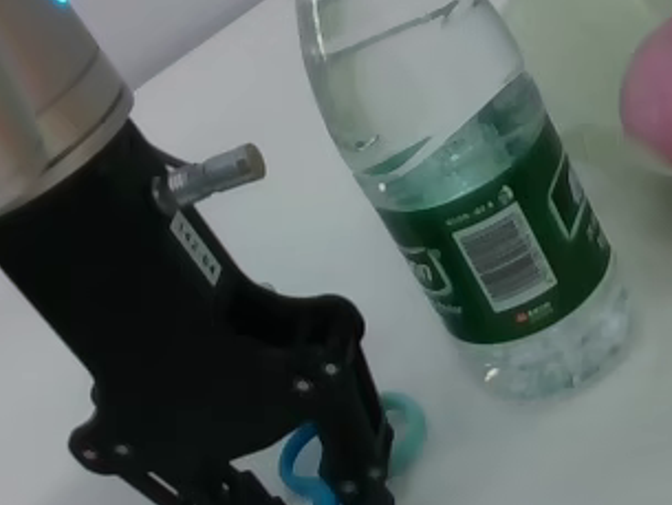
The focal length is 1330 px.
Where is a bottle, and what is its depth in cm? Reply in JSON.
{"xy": [441, 129], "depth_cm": 36.4}
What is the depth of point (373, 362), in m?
0.484
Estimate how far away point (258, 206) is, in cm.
62.2
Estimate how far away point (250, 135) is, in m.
0.689
